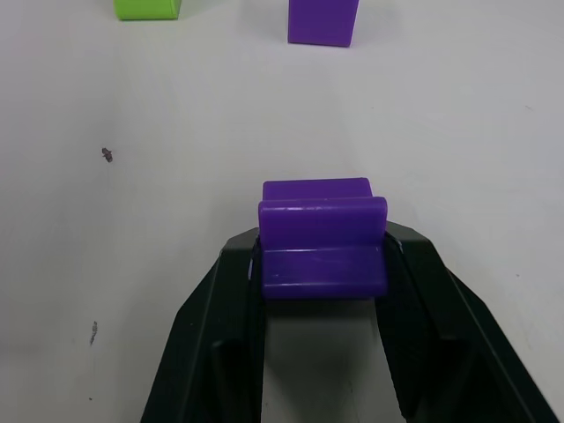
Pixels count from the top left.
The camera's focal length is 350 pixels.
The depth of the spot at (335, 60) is 6.1 in.
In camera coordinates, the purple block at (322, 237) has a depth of 3.2 in.
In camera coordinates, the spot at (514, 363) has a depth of 2.2 in.
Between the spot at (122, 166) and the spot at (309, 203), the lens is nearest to the spot at (309, 203).
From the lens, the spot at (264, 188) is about 3.7 in away.
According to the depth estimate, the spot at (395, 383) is 2.8 in from the camera.
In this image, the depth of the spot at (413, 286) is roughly 2.5 in.
